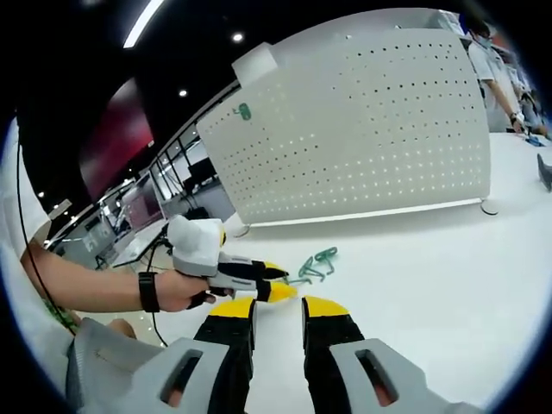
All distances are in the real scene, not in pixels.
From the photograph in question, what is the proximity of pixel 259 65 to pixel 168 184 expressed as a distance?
4493mm

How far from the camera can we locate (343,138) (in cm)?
32.0

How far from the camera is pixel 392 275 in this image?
222mm

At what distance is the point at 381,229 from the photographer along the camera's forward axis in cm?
32.2

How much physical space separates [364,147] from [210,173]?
2.879 metres

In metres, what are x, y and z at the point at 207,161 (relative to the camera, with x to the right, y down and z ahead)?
(-1.191, -0.866, 2.799)

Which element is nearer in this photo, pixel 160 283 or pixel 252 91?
pixel 160 283

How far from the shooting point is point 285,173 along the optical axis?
0.427m

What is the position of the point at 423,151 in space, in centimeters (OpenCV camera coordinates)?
(27.5, -11.8, 25.0)

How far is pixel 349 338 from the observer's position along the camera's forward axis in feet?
0.206

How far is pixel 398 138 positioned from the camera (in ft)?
0.874

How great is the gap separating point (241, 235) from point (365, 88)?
50.8cm

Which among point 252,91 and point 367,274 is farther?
point 252,91

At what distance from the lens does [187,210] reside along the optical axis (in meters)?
2.732

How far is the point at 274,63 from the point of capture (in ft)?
6.520

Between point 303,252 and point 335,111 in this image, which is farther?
point 303,252

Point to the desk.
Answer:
(431, 276)

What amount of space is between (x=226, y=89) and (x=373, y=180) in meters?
4.147
